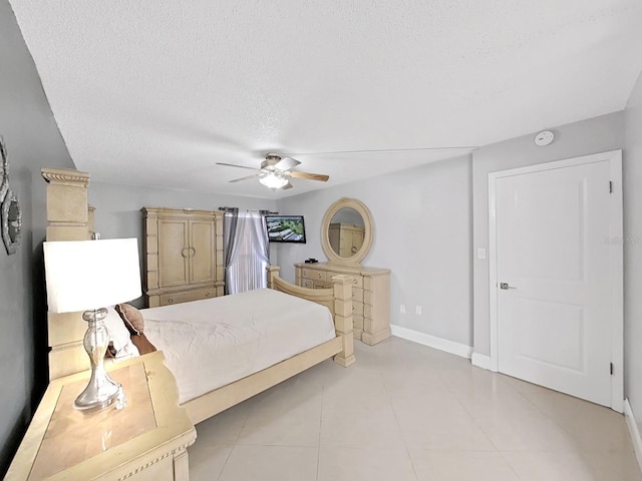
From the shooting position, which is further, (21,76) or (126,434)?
(21,76)

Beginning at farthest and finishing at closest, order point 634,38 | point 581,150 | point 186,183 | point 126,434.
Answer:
1. point 186,183
2. point 581,150
3. point 634,38
4. point 126,434

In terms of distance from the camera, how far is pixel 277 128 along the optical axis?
2029mm

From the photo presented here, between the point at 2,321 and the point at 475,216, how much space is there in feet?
11.0

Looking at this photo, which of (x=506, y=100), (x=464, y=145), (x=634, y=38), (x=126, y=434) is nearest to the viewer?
(x=126, y=434)

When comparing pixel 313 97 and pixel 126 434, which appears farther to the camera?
pixel 313 97

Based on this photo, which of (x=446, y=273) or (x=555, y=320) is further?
(x=446, y=273)

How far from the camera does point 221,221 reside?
4.48 metres

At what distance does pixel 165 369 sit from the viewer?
1273 mm

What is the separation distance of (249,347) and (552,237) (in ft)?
9.07

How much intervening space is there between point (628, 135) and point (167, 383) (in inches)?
130

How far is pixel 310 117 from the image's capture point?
1.85 metres

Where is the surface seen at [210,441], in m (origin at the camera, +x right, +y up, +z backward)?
(-0.78, -1.41, -1.77)

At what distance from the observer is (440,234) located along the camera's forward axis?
10.3 ft

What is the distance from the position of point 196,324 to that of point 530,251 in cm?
311

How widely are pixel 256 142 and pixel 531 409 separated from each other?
3.22m

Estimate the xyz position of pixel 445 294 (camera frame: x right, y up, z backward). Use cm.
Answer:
(154, -66, -310)

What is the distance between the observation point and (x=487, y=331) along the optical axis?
8.64 feet

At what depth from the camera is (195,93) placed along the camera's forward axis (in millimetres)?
1533

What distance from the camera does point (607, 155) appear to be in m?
1.97

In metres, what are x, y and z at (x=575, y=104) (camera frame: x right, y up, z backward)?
(1.83, 0.98, -1.81)

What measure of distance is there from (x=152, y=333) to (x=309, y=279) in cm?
259

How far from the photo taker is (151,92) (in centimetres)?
152
